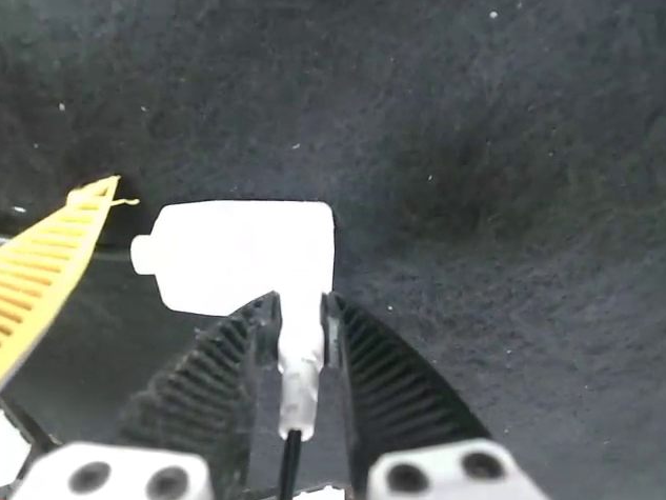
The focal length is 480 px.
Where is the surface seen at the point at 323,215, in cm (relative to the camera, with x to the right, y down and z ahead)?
(-0.3, -1.0, 13.2)

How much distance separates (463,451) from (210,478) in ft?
0.13

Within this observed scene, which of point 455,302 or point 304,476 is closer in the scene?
point 455,302

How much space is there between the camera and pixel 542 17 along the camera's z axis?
0.331ft

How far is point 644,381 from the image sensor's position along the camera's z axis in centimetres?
18.0

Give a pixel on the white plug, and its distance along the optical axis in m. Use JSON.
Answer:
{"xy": [245, 256], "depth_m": 0.130}

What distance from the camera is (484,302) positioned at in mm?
156

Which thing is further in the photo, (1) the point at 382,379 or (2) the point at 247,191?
(2) the point at 247,191

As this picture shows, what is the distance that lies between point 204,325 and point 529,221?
0.365ft

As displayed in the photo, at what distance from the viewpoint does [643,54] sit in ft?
0.35

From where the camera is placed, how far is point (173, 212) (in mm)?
134

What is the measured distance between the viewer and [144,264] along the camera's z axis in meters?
0.13

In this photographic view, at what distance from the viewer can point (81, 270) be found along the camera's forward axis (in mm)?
117

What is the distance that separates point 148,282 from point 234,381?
72 mm

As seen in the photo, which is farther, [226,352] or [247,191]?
[247,191]

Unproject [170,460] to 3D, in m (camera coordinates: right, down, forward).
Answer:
(-0.026, 0.034, 0.077)

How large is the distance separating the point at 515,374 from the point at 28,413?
20.6 centimetres

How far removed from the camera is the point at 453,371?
18.0cm
